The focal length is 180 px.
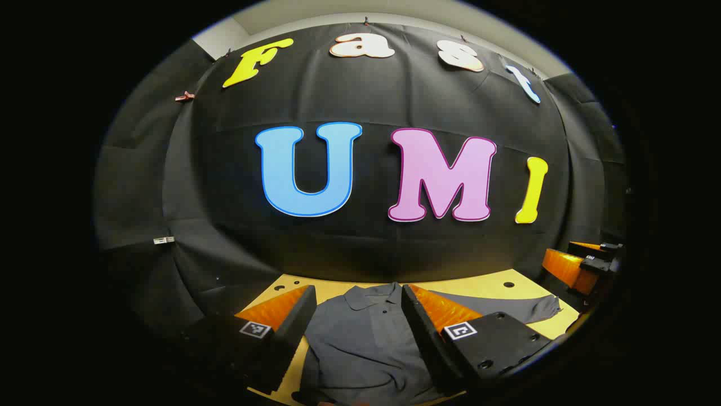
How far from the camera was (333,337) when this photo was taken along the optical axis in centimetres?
34.0

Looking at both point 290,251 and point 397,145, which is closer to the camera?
point 397,145

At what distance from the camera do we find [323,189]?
0.52 meters

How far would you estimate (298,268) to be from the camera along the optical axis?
2.140 feet

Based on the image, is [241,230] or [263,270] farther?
[263,270]

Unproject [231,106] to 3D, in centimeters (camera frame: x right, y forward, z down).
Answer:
(-50.1, 45.9, -44.5)

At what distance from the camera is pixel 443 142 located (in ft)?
1.54

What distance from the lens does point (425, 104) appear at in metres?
0.45

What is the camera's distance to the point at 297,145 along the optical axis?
494 millimetres

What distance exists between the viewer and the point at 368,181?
51.0 centimetres

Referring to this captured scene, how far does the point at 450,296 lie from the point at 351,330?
0.36 m

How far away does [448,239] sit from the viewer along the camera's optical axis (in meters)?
0.54

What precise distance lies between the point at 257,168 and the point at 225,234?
0.36m

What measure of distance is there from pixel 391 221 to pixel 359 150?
25.6 cm

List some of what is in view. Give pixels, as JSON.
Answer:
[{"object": "grey polo shirt", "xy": [366, 344]}]

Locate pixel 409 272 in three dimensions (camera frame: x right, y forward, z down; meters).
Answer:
(0.179, 0.604, 0.273)

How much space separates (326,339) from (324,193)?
463 mm

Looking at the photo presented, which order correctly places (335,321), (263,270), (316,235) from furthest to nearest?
(263,270), (316,235), (335,321)
